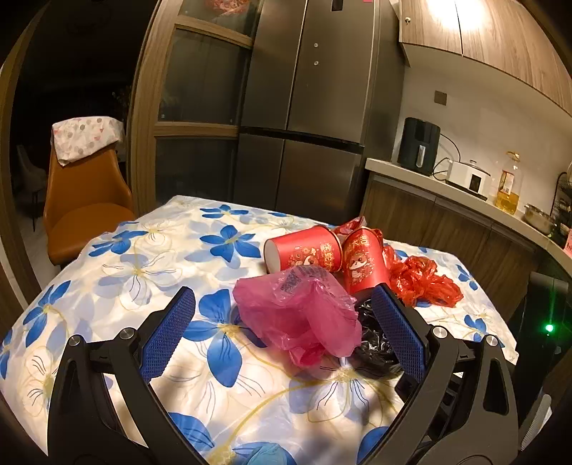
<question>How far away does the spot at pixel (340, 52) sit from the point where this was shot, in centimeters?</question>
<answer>About 66.9cm.</answer>
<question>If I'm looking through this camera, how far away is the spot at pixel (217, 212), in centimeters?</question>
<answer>About 43.8cm from the camera.</answer>
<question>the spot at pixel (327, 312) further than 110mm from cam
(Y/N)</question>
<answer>Y</answer>
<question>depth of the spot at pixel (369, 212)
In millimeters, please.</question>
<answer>About 936mm.</answer>
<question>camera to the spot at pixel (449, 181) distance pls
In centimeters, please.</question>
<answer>It's about 89.1cm away.</answer>
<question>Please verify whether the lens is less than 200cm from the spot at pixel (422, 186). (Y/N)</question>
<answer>Y</answer>
